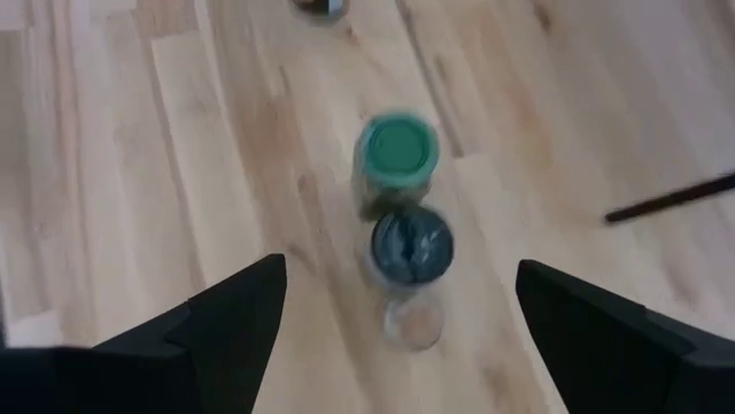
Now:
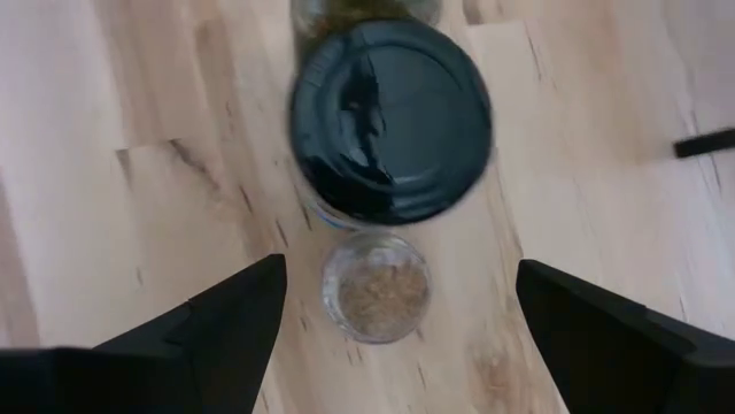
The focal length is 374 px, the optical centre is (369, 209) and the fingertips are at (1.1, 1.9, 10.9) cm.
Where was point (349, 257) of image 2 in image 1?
[397, 302]
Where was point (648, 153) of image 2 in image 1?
[587, 223]
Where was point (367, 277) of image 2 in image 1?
[407, 312]
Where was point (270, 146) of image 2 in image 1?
[343, 243]
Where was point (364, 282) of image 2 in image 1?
[406, 315]
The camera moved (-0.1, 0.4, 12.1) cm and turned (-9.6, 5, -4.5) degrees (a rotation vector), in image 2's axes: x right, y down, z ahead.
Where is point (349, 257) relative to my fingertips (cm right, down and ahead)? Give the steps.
Same point in image 1: (397, 302)
Lens distortion: small, but the point shifts too little to triangulate reliably
Estimated depth ≈ 12.0 cm
Right of the camera = (x − centre x) × depth / focal length = (349 − 369) × 12.0 / 374 = -0.6 cm
Down from the camera = (y − centre y) × depth / focal length = (257 − 209) × 12.0 / 374 = 1.5 cm
Offset = (right, down, depth) − fingertips = (-0.6, 1.5, 12.0) − (1.1, 1.9, 10.9) = (-1.7, -0.4, 1.1) cm
Between the fingers? maybe
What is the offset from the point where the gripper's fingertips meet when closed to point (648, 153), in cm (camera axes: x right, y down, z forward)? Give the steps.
Same point in image 1: (587, 223)
Lens distortion: small
With the camera's turn undone = (587, 223) rotated by (9.6, -5, 4.5) degrees = (547, 176)
Parallax in x = 547 − 648 = -101 px
Pixels from centre = 547 − 369 = 178 px
Depth = (focal length × move right − pixels from centre × move ahead) / parallax = (374 × (-0.1) − 178 × 12.1) / (-101) = (-37.4 − 2153.8) / (-101) = -2191.2 / (-101) = 21.7 cm
Right of the camera ≈ 16.4 cm
Down from the camera ≈ -3.3 cm
Offset = (right, down, depth) − fingertips = (16.4, -3.3, 21.7) − (1.1, 1.9, 10.9) = (15.3, -5.2, 10.8) cm
Between the fingers? no
